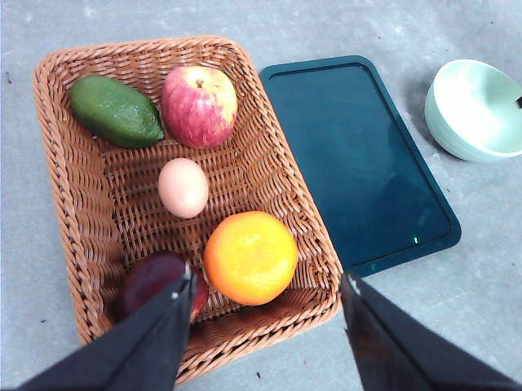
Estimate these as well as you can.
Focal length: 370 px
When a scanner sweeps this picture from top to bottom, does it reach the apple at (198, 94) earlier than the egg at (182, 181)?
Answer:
yes
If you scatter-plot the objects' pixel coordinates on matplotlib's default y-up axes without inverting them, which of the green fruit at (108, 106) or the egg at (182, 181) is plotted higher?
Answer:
the egg
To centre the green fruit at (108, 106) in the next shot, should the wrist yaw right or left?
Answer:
left
